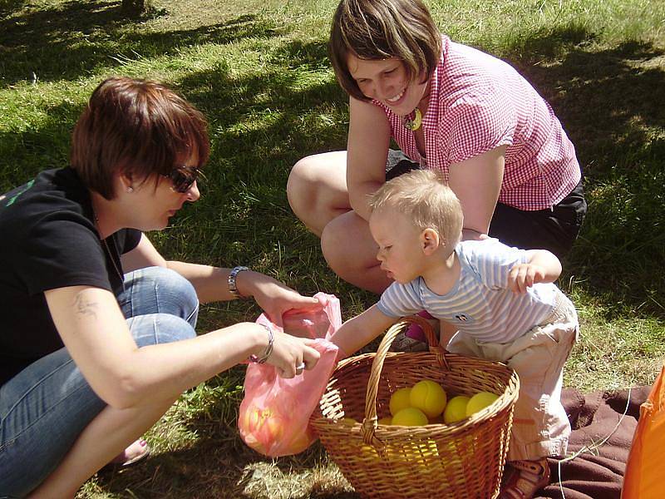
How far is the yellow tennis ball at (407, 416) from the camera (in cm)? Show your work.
Endpoints: (391, 419), (428, 419)
Actual size ~ 11.1 cm
Apparent size = 428 - 391 = 37 px
Focal length ~ 710 px
Depth = focal length * actual size / apparent size = 710 * 11.1 / 37 = 213.0 cm
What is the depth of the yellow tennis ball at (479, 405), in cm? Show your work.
Endpoints: (466, 416), (498, 396)
Actual size ~ 11.0 cm
Apparent size = sqrt((498 - 466)**2 + (416 - 396)**2) = 38 px
Depth = focal length * actual size / apparent size = 710 * 11.0 / 38 = 205.5 cm
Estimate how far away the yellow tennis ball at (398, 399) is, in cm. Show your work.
Endpoints: (409, 387), (390, 415)
Actual size ~ 10.6 cm
Apparent size = sqrt((409 - 390)**2 + (415 - 387)**2) = 34 px
Depth = focal length * actual size / apparent size = 710 * 10.6 / 34 = 221.4 cm
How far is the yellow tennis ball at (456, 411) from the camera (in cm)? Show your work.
Endpoints: (456, 396), (456, 422)
Actual size ~ 8.0 cm
Apparent size = 422 - 396 = 26 px
Depth = focal length * actual size / apparent size = 710 * 8.0 / 26 = 218.5 cm
